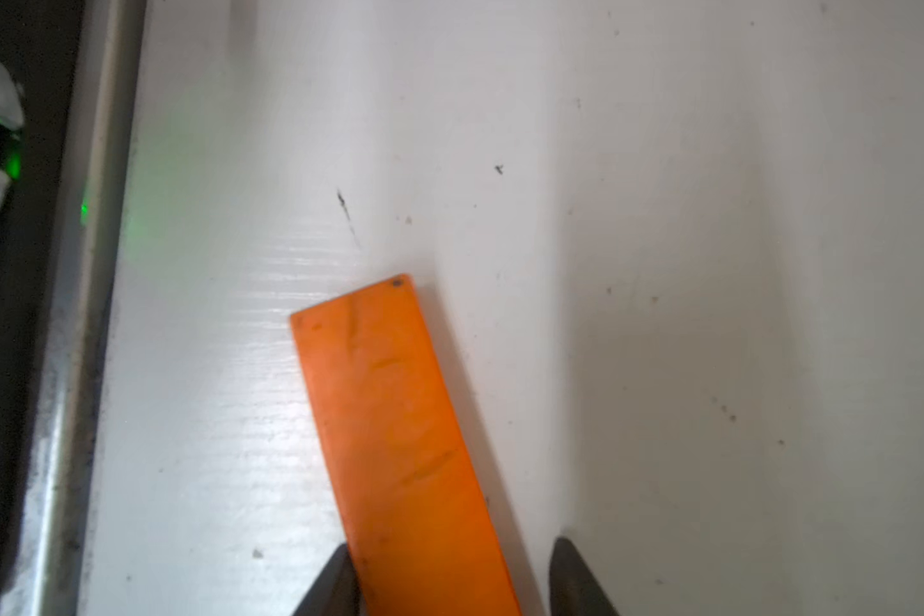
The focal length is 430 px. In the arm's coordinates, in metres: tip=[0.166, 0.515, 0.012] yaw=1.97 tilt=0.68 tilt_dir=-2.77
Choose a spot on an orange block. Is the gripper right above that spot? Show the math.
Orange block: pixel (404, 467)
Where the gripper would land: (443, 572)
Offset right in the image ≈ -0.008 m
Offset up in the image ≈ 0.022 m
Image right, in the arm's axes = (cos(yaw), sin(yaw)) = (cos(1.97), sin(1.97)) = (-0.389, 0.921)
Image up, in the arm's axes = (-sin(yaw), cos(yaw)) = (-0.921, -0.389)
Move = offset right * image right + offset up * image up = -0.008 * (-0.389, 0.921) + 0.022 * (-0.921, -0.389) = (-0.017, -0.016) m
Target = tip + move = (0.166, 0.515) + (-0.017, -0.016) = (0.149, 0.499) m
Distance to move = sqrt((-0.017)^2 + (-0.016)^2) = 0.023 m
Lined up (within 0.02 m)? 0.023 >= 0.02, so no
